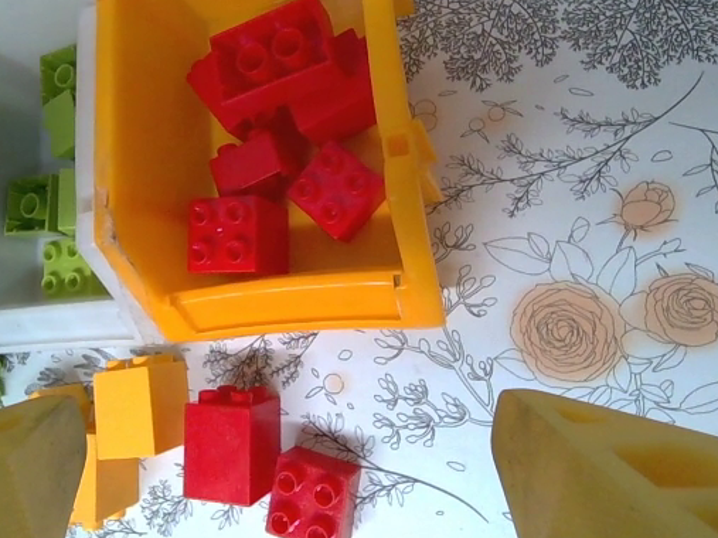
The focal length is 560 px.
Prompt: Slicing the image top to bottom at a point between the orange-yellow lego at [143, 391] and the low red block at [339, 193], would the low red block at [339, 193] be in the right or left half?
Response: Right

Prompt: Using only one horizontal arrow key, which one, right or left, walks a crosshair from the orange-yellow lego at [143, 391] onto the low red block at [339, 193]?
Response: Right

